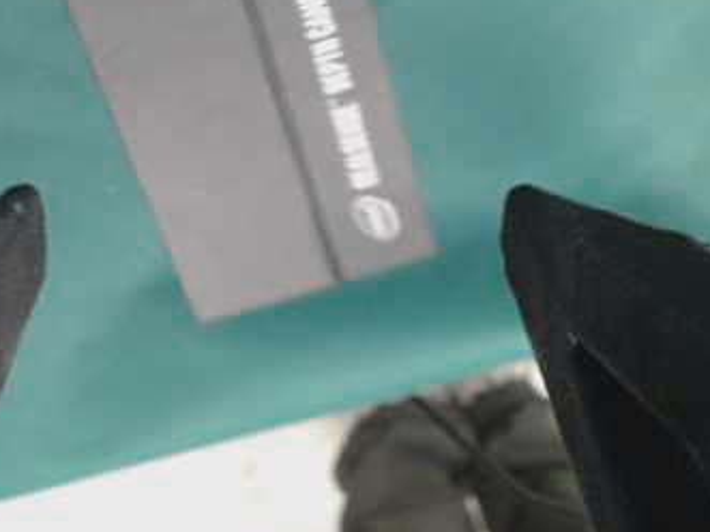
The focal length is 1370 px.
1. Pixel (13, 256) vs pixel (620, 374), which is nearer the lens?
pixel (620, 374)
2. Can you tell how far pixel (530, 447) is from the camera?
roughly 45.0 inches
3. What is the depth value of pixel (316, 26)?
roughly 9.3 inches
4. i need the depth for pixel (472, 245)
roughly 14.9 inches
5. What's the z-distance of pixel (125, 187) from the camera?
roughly 13.9 inches
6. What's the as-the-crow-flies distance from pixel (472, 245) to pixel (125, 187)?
roughly 3.8 inches
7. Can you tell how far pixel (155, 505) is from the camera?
roughly 52.8 inches
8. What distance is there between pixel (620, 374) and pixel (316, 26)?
roughly 5.0 inches
